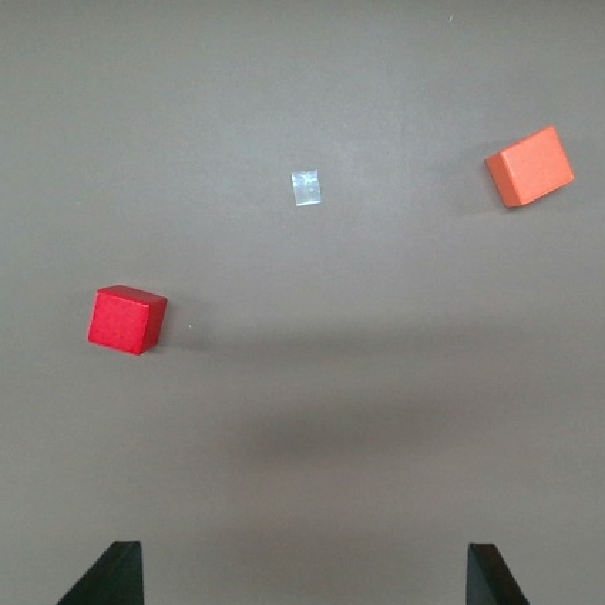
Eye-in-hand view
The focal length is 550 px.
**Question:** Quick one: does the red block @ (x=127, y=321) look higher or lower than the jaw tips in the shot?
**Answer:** Higher

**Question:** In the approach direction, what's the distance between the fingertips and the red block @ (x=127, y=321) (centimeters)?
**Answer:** 32.9 centimeters

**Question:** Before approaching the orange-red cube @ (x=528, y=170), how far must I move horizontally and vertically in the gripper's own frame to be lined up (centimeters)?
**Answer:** Right 16.8 centimeters / up 18.6 centimeters

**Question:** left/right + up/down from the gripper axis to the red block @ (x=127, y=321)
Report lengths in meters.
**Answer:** Left 0.180 meters / up 0.057 meters

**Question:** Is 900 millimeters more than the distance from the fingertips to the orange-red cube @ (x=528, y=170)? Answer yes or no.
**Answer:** Yes

